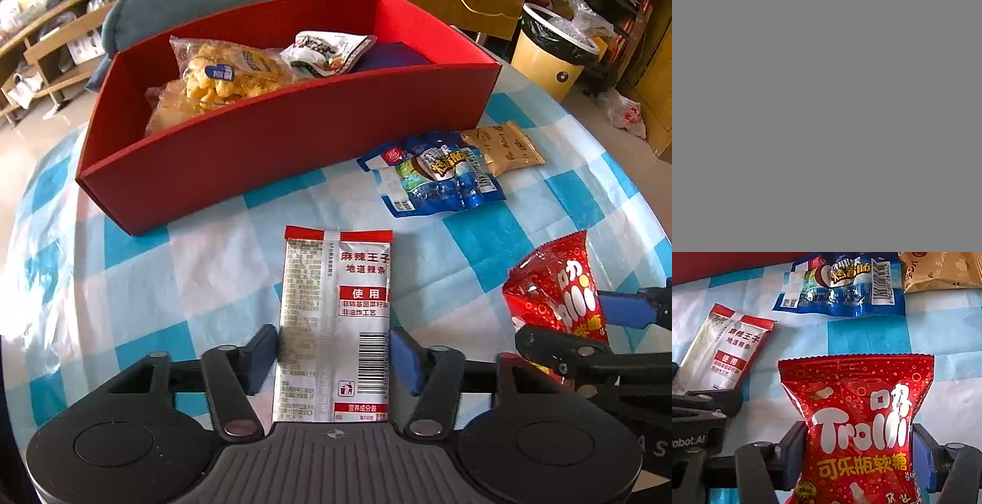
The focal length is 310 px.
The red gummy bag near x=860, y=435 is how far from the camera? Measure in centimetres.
13.6 cm
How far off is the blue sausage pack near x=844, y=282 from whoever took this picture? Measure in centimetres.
21.8 cm
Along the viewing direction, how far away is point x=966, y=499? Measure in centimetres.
6.5 cm
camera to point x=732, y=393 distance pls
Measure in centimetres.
20.0 cm
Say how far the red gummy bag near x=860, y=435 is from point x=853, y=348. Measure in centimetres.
9.1 cm
